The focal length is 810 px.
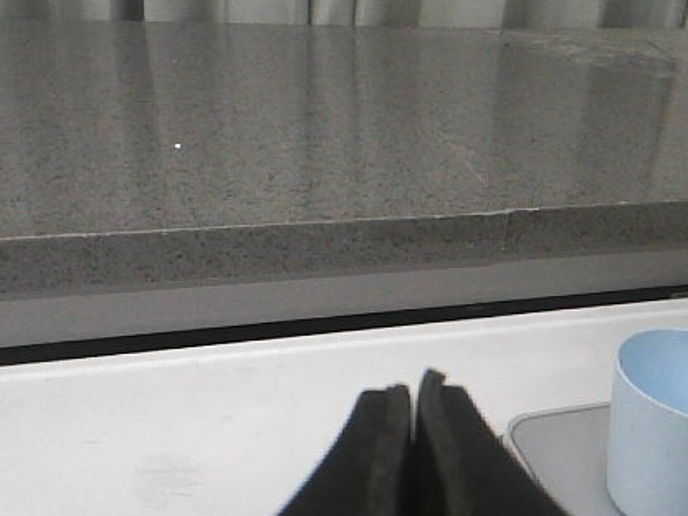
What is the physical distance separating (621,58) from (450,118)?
0.390m

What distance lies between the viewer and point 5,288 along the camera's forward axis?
21.12 inches

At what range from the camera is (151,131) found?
2.297 feet

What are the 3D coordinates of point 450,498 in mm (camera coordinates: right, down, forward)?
(11, 26, 86)

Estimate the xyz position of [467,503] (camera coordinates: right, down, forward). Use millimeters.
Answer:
(13, 25, 83)

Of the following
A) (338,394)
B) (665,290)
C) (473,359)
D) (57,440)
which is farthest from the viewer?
(665,290)

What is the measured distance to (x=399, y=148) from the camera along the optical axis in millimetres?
689

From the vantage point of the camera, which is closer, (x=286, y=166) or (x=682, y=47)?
(x=286, y=166)

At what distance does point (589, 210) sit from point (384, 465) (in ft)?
1.779

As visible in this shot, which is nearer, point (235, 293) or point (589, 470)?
point (589, 470)

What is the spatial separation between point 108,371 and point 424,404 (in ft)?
1.584

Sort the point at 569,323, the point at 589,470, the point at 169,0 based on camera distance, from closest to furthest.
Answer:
1. the point at 589,470
2. the point at 569,323
3. the point at 169,0

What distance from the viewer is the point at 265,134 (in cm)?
70.4

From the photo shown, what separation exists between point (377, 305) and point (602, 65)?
55.4 centimetres

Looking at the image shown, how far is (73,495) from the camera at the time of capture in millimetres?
462

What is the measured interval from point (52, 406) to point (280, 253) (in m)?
0.171

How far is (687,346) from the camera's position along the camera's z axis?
39.9cm

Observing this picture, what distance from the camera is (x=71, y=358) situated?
575 millimetres

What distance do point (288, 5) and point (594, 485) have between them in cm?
83.9

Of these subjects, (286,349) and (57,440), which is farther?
(286,349)

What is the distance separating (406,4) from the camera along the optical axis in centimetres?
115.7

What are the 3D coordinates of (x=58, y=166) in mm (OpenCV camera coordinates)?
(-210, -68, 624)

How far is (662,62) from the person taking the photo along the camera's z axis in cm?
102.7
